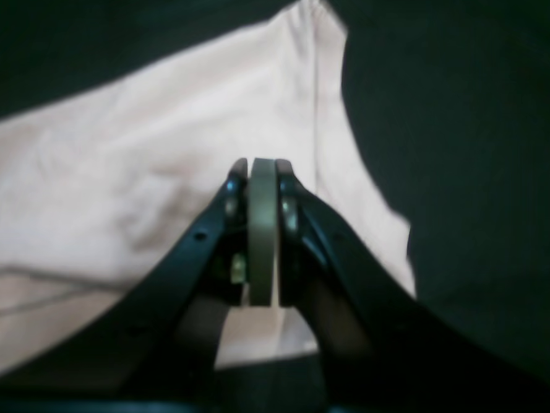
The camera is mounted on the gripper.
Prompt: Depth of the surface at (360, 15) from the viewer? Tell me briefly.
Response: It's 8.9 inches away.

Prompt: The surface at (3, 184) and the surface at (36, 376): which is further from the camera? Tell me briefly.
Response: It's the surface at (3, 184).

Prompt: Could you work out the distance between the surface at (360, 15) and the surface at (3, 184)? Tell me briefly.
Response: Best guess: 10.7 inches.

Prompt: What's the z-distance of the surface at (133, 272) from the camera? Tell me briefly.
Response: 8.5 inches from the camera.

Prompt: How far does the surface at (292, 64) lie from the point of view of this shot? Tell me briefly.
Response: The depth is 8.8 inches.

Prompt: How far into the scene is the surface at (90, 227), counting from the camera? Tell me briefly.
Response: The depth is 8.8 inches.

